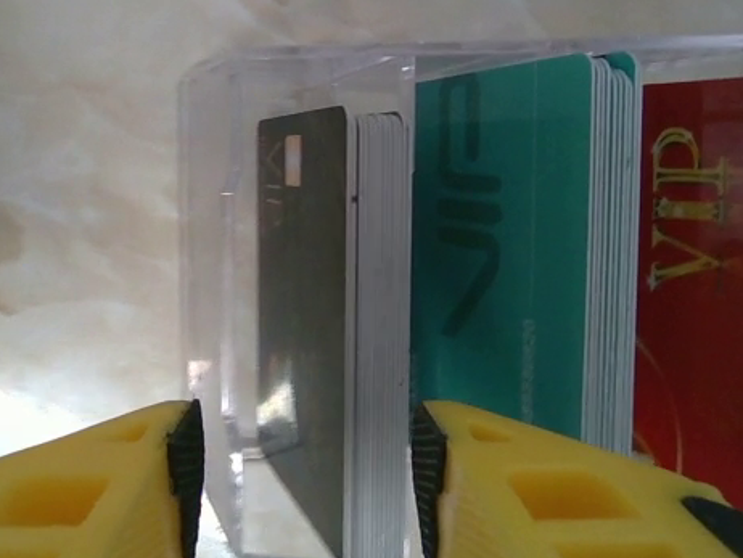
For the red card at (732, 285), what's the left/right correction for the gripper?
Centering the tool tip on the red card at (732, 285) calls for a sideways translation of 7.2 centimetres to the right.
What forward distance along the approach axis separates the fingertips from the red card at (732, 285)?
Looking down the gripper's axis, the fingertips are behind the red card at (732, 285) by 2.0 centimetres.
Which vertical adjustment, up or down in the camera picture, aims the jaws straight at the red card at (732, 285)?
To point right at the red card at (732, 285), the image-frame shift for the gripper is up.
